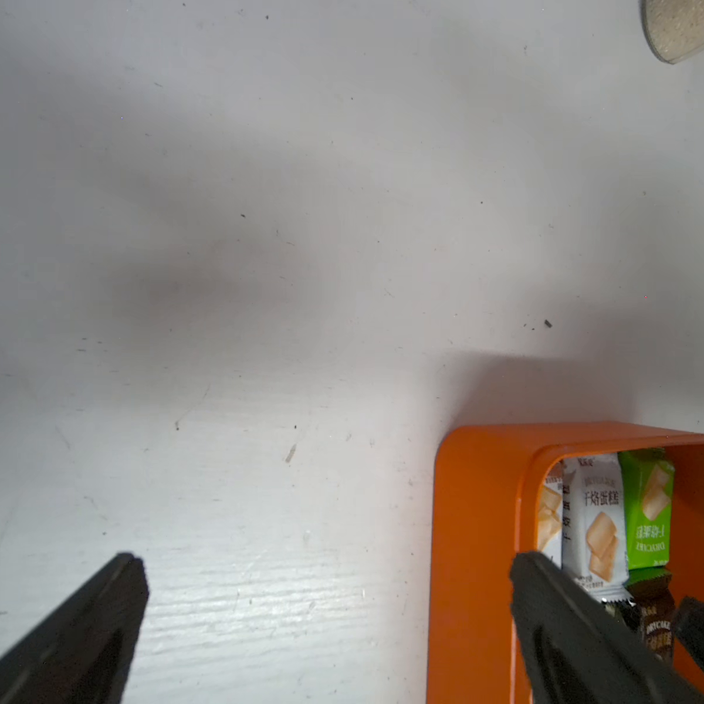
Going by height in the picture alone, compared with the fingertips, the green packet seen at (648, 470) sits higher.
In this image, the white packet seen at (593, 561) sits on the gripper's right.
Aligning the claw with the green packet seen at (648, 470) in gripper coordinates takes 0.194 meters to the right and 0.085 meters down.
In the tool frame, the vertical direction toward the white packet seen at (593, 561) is down.
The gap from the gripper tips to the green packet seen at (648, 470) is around 0.243 meters.
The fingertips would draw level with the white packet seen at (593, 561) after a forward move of 0.077 meters.
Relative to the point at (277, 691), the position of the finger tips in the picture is higher.
